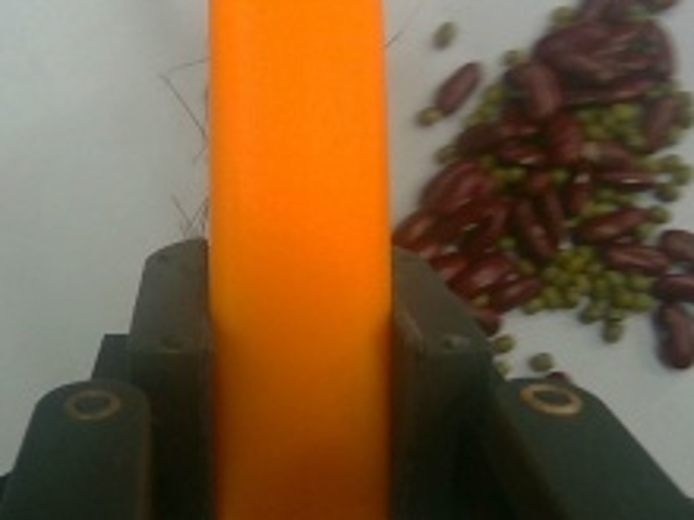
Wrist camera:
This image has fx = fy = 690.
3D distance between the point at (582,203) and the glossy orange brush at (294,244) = 11.6cm
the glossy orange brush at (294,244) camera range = 8.1cm
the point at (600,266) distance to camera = 17.7cm
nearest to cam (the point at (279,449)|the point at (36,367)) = the point at (279,449)
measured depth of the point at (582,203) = 17.9cm
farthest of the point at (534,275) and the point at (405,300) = the point at (534,275)
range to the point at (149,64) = 18.5cm
